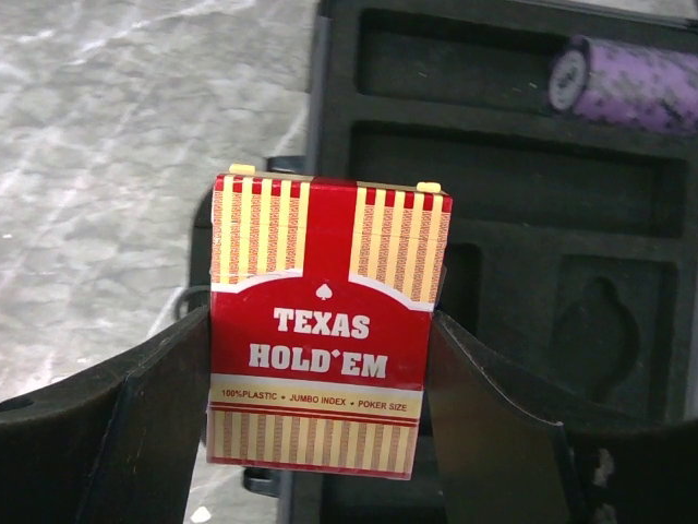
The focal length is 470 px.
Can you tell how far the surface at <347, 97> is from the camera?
around 21.3 centimetres
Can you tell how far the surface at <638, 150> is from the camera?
around 23.6 centimetres
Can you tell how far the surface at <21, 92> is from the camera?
around 24.0 centimetres
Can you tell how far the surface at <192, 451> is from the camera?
around 11.9 centimetres
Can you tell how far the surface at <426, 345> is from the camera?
around 13.5 centimetres
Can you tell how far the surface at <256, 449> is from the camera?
around 14.2 centimetres
